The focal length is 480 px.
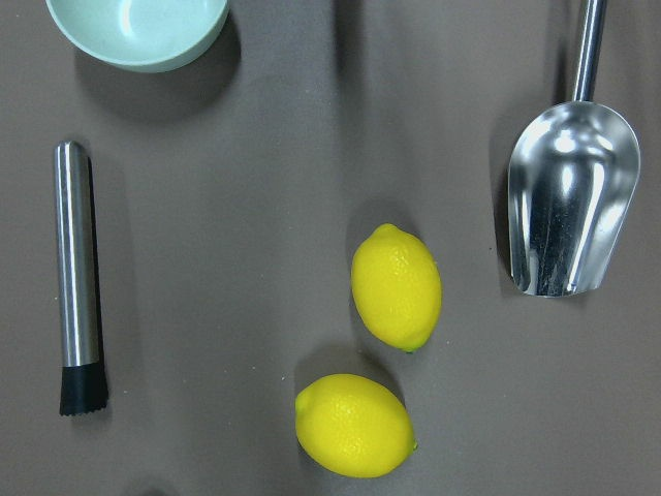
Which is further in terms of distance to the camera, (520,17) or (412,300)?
(520,17)

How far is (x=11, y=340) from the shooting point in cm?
37.5

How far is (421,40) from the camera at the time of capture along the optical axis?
39.8 centimetres

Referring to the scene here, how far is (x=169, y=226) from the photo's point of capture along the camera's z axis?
383mm

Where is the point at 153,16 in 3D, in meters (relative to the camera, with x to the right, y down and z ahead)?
(-0.145, -0.188, 0.388)

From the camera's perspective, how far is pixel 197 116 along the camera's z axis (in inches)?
15.34

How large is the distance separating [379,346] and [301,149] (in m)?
0.171

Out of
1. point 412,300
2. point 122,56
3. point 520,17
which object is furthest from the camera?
point 520,17

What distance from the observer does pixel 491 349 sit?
1.254ft

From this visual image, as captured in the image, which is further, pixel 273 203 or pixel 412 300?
pixel 273 203

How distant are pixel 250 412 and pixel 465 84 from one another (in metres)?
0.318

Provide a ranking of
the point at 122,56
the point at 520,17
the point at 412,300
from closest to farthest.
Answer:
the point at 412,300
the point at 122,56
the point at 520,17

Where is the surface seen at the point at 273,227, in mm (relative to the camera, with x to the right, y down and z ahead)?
(-47, -15, 385)

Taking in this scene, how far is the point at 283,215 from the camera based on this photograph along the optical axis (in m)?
0.386

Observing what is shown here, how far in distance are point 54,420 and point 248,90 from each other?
30.3cm

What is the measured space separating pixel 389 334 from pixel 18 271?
0.973 ft

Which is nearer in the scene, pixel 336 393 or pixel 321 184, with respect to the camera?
pixel 336 393

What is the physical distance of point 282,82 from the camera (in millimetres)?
393

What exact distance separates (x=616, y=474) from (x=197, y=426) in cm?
33.3

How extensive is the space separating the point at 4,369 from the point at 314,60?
1.146 feet

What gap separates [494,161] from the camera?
0.392 meters

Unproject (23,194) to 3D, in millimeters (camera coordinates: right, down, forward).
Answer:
(-248, -42, 383)

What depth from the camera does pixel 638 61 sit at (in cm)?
40.0
